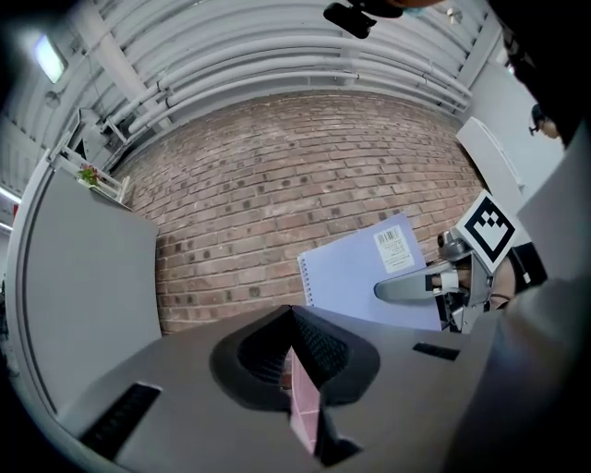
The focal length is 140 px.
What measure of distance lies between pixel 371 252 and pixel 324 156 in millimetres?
602

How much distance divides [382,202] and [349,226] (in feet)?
0.676

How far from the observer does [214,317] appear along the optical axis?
452 millimetres

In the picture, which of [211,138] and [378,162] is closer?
[378,162]

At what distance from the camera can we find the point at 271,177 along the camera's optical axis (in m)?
0.596

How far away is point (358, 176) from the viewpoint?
1.921 ft

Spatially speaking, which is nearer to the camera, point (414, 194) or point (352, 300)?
point (352, 300)

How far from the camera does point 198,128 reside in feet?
2.509

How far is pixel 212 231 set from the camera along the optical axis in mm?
541

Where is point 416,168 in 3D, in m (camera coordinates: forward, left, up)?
(0.600, -0.684, 0.387)

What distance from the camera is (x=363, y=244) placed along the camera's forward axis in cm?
19.3

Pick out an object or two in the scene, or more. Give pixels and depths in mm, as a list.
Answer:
- notebook (365,272): 184 mm

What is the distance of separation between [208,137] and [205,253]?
78.2 centimetres

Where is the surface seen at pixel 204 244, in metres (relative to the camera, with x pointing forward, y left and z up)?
(0.528, 0.382, -0.033)

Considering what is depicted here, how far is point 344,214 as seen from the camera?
53.8 centimetres

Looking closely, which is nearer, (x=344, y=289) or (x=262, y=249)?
(x=344, y=289)

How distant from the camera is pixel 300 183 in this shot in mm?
582

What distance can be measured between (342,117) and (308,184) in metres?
0.608
